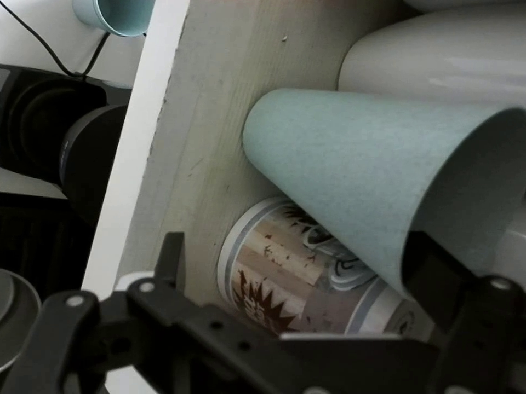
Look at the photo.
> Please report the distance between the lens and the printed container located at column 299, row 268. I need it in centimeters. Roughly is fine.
roughly 23 cm
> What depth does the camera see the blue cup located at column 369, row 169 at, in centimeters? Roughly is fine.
roughly 16 cm
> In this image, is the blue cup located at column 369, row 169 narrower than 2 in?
no
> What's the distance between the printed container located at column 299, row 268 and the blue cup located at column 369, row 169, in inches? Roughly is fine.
roughly 3 in
